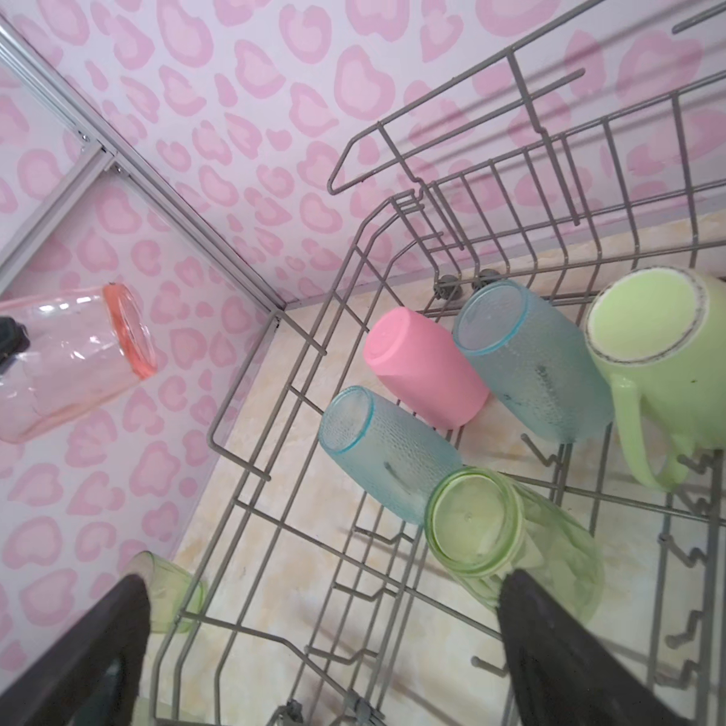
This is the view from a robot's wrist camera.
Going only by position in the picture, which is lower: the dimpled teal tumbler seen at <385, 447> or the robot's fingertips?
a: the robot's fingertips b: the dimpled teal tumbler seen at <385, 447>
a
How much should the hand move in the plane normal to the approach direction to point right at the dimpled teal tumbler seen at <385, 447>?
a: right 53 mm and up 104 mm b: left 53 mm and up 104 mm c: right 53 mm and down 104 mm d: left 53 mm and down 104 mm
c
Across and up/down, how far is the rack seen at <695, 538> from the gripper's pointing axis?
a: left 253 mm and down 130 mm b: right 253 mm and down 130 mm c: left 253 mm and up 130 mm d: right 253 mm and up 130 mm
b
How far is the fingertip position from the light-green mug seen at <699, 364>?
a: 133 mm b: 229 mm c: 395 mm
b
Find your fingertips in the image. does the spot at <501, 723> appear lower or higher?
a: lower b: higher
a
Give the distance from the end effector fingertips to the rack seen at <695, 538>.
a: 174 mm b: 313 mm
b
